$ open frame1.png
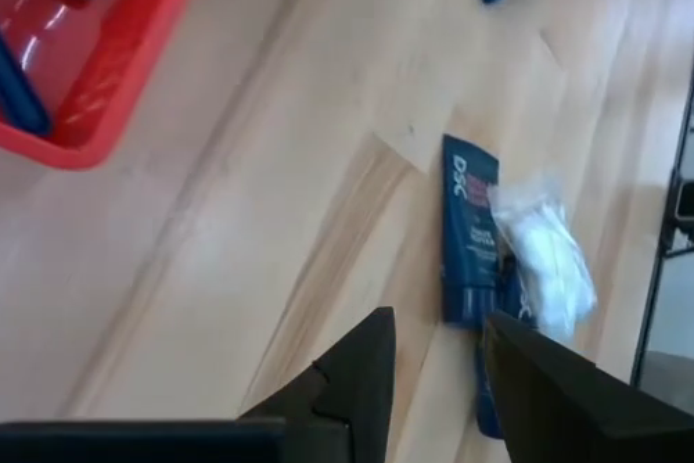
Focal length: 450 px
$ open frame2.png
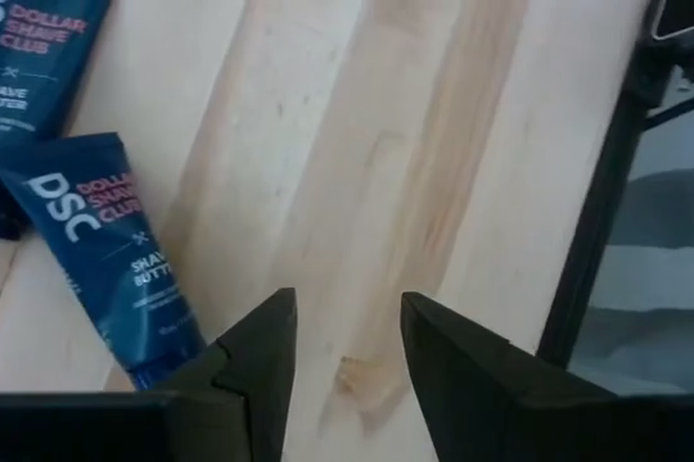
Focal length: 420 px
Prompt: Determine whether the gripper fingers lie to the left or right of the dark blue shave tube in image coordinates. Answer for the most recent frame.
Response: right

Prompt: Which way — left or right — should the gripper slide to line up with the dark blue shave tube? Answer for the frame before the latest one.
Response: right

